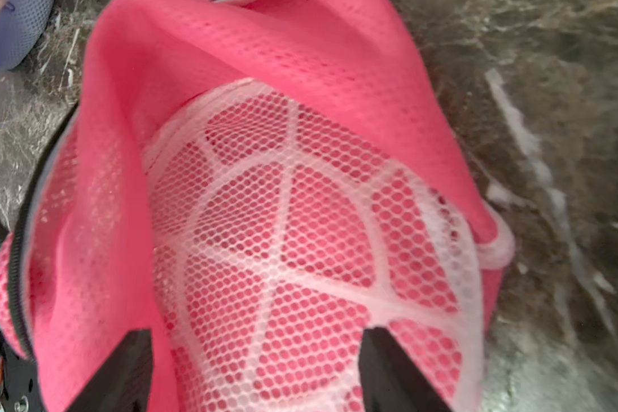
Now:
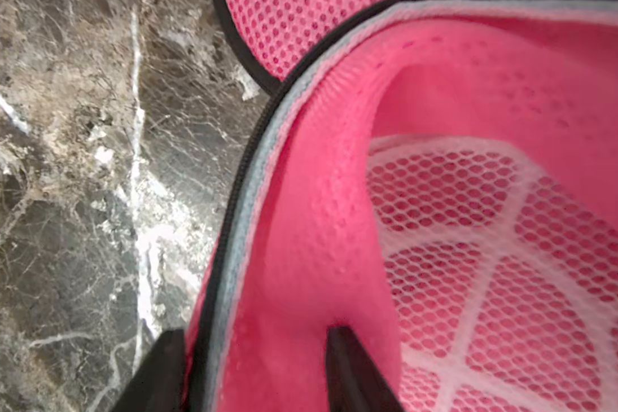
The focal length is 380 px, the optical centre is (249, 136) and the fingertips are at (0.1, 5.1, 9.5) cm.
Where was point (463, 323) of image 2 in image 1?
[277, 227]
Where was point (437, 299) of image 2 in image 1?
[261, 212]
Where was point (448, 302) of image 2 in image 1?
[268, 213]
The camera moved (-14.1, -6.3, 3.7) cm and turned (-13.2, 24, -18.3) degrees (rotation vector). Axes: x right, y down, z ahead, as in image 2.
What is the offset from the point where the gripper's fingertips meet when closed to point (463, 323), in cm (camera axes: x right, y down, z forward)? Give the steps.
Same point in image 1: (277, 227)
Lens distortion: small
Corrected for the turn = (277, 227) rotated by (13.2, -24, 18.3) degrees = (98, 119)
Parallax in x = 98 − 463 = -365 px
Pixels from centre = 98 − 249 = -151 px
Depth = (focal length × move right − pixels from centre × move ahead) ÷ parallax = (380 × (-14.1) − (-151) × 3.7) ÷ (-365) = (-5358 − (-558.7)) ÷ (-365) = -4799.3 ÷ (-365) = 13.1 cm
Right of the camera ≈ 7.4 cm
Down from the camera ≈ 6.1 cm
Offset = (right, down, depth) − fingertips = (7.4, 6.1, 13.1) − (0.1, 5.1, 9.5) = (7.3, 1.0, 3.6) cm
Between the fingers? no
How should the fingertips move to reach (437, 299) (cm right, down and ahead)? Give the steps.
Same point in image 1: (261, 212)
Lens distortion: small
Corrected for the turn = (261, 212) rotated by (13.2, -24, 18.3) degrees = (85, 99)
Parallax in x = 85 − 437 = -352 px
Pixels from centre = 85 − 249 = -164 px
Depth = (focal length × move right − pixels from centre × move ahead) ÷ parallax = (380 × (-14.1) − (-164) × 3.7) ÷ (-352) = (-5358 − (-606.8)) ÷ (-352) = -4751.2 ÷ (-352) = 13.5 cm
Right of the camera ≈ 6.7 cm
Down from the camera ≈ 5.4 cm
Offset = (right, down, depth) − fingertips = (6.7, 5.4, 13.5) − (0.1, 5.1, 9.5) = (6.6, 0.3, 4.0) cm
Between the fingers? no
